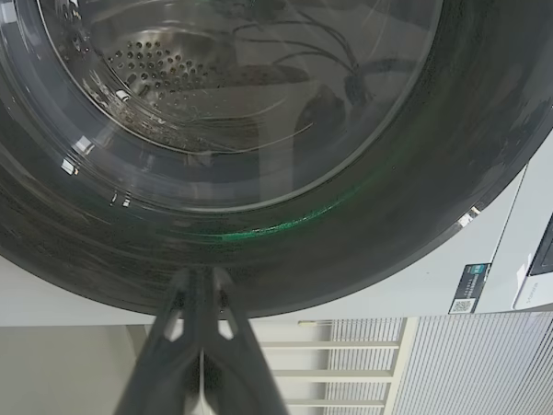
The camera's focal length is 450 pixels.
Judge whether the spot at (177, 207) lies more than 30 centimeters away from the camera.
yes
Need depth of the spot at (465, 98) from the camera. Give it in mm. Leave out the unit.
348
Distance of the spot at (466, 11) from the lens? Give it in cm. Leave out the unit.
32.3
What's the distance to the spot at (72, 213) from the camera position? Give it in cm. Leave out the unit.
36.2
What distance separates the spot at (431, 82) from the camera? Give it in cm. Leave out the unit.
34.9
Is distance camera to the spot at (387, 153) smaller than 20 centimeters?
no
